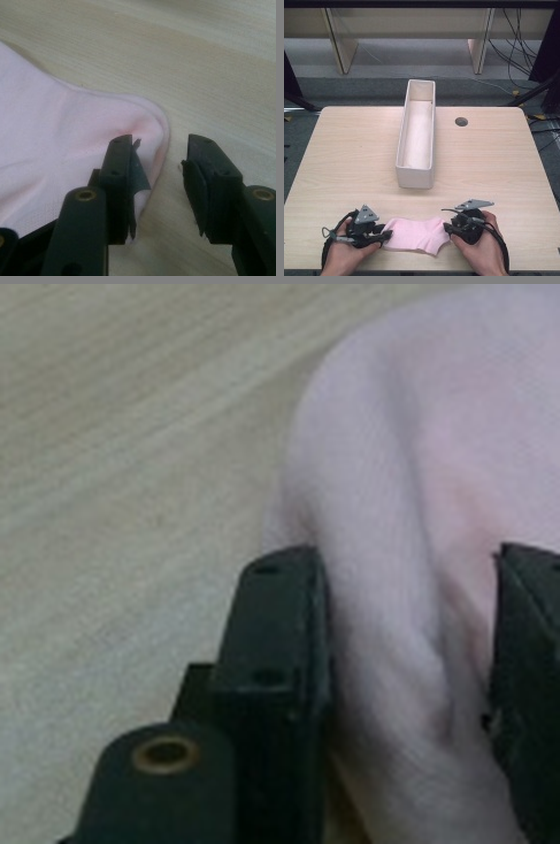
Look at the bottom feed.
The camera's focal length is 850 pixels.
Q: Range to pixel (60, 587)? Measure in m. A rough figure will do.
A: It's about 0.11 m away.
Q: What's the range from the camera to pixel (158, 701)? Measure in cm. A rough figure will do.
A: It's about 11 cm away.
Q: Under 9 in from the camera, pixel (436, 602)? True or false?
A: true
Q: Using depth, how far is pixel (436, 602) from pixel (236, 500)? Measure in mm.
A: Best guess: 39 mm.
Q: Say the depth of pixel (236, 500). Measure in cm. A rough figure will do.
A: I'd say 12 cm.
